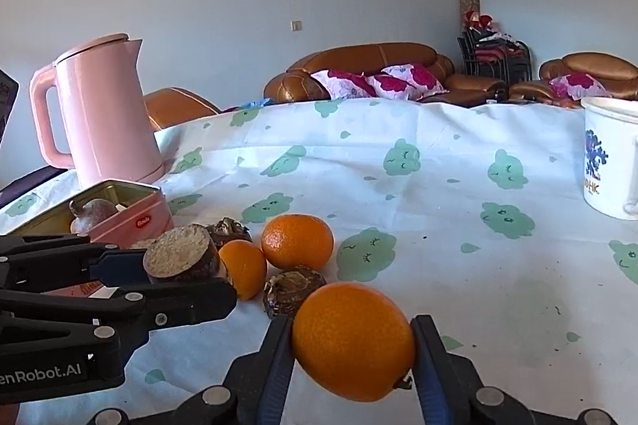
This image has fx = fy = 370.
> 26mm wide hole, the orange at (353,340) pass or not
Nope
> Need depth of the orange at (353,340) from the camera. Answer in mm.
Approx. 101mm
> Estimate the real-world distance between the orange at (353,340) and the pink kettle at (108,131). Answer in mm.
Approx. 489mm
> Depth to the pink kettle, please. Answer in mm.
Approx. 419mm
